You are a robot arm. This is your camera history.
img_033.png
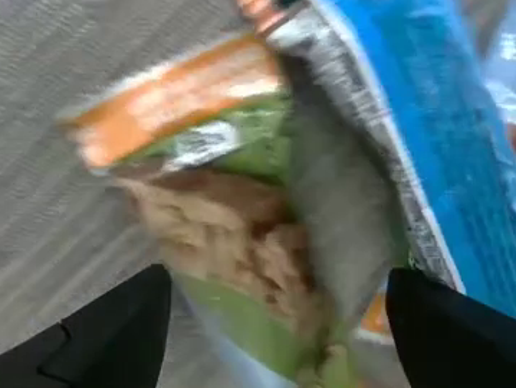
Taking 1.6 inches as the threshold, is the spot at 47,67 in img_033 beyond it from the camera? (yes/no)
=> yes
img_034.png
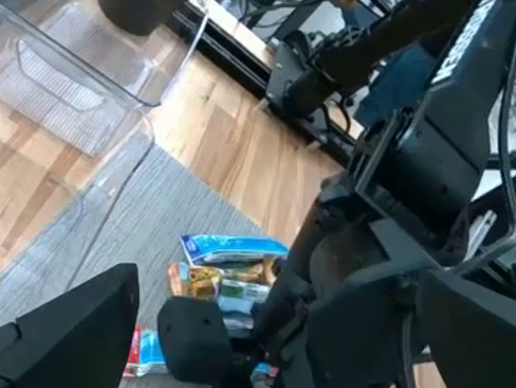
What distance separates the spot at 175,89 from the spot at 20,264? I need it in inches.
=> 13.2 inches
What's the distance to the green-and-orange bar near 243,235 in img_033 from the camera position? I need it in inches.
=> 3.6 inches
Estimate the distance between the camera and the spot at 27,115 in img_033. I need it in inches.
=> 3.7 inches
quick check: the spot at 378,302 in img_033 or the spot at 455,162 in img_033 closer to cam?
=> the spot at 455,162 in img_033
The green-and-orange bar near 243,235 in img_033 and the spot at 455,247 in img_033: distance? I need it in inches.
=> 1.7 inches
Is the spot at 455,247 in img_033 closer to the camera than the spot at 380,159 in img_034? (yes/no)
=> yes
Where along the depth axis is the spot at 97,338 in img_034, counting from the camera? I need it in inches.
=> 3.2 inches
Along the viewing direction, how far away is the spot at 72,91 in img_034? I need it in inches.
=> 15.2 inches
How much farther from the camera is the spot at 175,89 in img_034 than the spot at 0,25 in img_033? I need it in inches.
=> 20.8 inches
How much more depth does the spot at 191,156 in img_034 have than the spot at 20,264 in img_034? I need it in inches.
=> 8.2 inches
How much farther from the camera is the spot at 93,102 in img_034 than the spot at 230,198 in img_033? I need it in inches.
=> 11.9 inches
